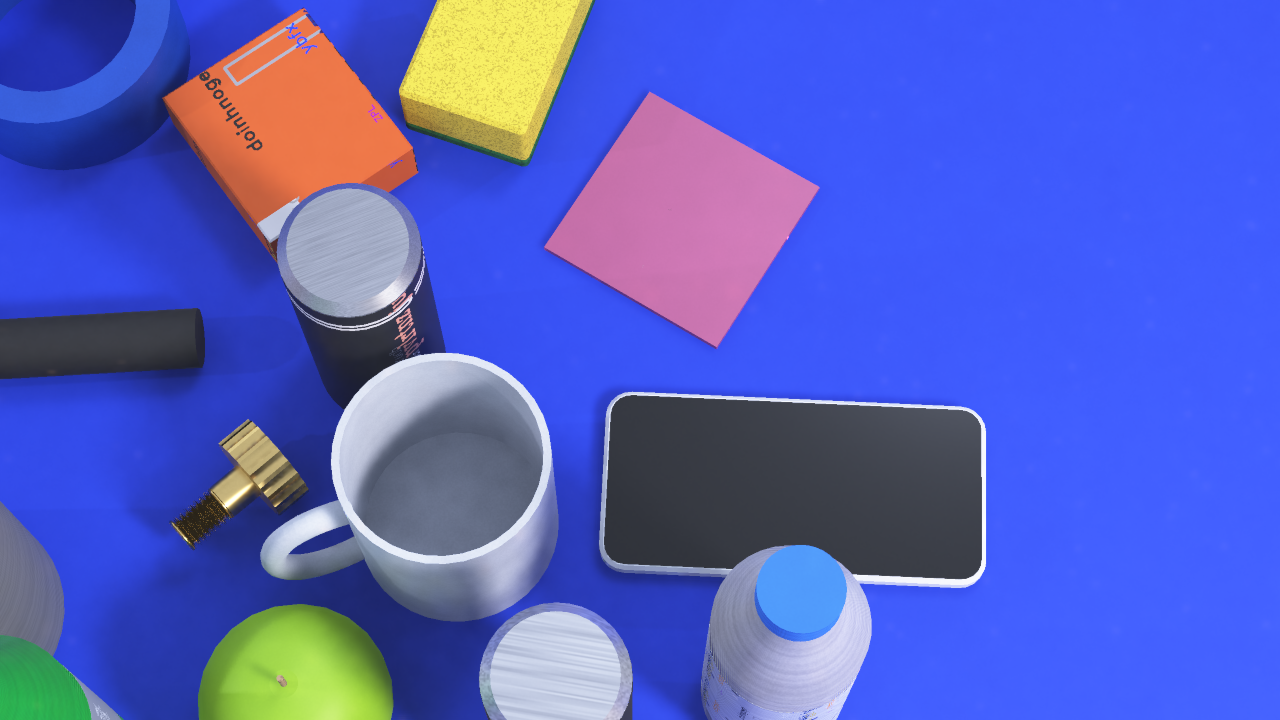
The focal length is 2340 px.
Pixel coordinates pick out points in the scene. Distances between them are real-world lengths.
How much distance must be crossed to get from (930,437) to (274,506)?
269 mm

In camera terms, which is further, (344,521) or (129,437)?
(129,437)

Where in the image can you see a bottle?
[784, 638]

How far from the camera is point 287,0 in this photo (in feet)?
3.40

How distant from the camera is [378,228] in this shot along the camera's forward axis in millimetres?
858

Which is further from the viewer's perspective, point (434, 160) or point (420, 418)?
point (434, 160)

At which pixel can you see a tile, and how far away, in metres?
(682,219), 1.001 metres

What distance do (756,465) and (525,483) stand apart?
95mm

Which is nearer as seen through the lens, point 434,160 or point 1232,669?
point 1232,669

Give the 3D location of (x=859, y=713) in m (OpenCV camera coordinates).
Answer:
(0.088, 0.141, 0.935)

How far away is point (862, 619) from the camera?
0.81 m

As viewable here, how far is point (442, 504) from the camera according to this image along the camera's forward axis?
0.96 metres

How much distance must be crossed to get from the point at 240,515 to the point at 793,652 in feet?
0.91

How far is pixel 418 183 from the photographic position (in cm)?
100.9

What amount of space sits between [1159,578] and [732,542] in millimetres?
175

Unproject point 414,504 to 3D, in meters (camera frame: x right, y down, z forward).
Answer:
(-0.092, 0.059, 0.958)

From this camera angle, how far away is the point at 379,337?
87.7 centimetres

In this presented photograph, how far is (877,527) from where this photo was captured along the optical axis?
95.1 cm

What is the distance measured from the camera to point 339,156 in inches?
38.70
